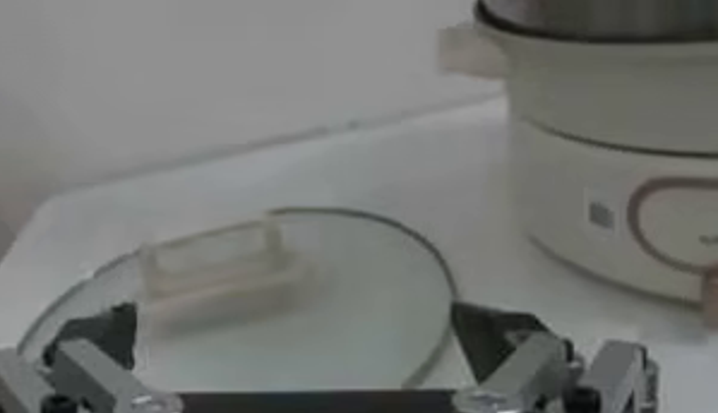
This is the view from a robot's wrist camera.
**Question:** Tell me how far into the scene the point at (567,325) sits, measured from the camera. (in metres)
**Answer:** 0.446 m

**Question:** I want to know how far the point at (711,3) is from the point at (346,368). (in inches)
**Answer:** 10.0 in

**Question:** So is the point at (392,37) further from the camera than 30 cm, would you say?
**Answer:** Yes

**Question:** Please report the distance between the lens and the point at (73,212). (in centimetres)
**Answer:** 71.9 cm

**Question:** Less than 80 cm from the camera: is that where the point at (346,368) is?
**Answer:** Yes

